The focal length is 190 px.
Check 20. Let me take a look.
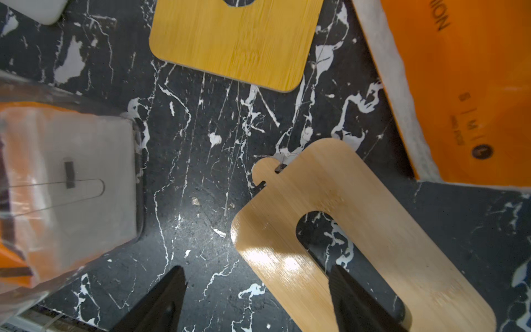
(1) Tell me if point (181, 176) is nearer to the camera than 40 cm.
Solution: Yes.
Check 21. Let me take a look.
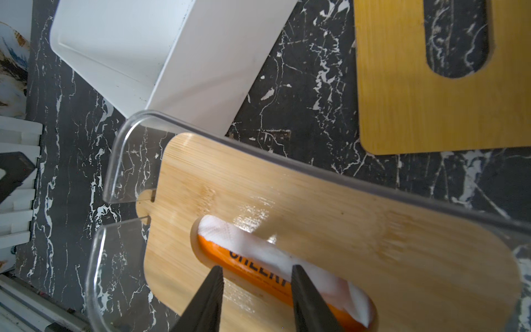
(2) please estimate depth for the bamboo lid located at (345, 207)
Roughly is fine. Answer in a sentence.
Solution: The camera's distance to the bamboo lid located at (345, 207) comes out to 8 cm.
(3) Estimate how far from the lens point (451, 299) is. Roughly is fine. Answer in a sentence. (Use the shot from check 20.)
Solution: From where the picture was taken, point (451, 299) is about 13 cm away.
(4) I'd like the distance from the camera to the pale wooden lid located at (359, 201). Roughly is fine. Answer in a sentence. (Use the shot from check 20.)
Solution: The pale wooden lid located at (359, 201) appears at a camera distance of 13 cm.
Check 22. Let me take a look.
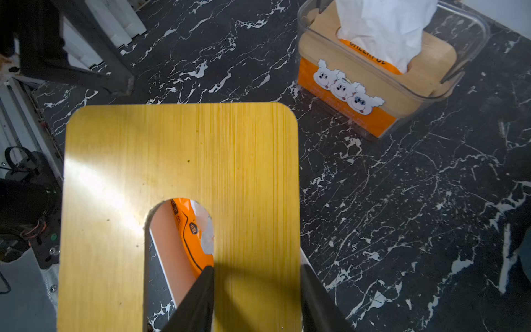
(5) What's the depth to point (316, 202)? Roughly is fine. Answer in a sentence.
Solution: The range from the camera to point (316, 202) is 27 cm.
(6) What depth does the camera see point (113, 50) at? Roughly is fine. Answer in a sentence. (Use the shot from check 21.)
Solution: The depth of point (113, 50) is 18 cm.
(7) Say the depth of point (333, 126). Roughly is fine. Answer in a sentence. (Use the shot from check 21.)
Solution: By my estimate, point (333, 126) is 16 cm from the camera.
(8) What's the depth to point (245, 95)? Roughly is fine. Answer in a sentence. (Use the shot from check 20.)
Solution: The photo places point (245, 95) at a depth of 15 cm.
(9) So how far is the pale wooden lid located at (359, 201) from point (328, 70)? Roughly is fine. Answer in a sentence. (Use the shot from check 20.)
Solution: A straight line from the pale wooden lid located at (359, 201) to point (328, 70) would be 9 cm long.
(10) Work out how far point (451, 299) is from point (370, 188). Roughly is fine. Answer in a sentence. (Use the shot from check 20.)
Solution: As the crow flies, point (451, 299) to point (370, 188) is 9 cm.
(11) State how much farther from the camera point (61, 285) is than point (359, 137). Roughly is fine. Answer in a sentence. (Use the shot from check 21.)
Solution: Point (61, 285) is farther from the camera than point (359, 137) by 14 cm.
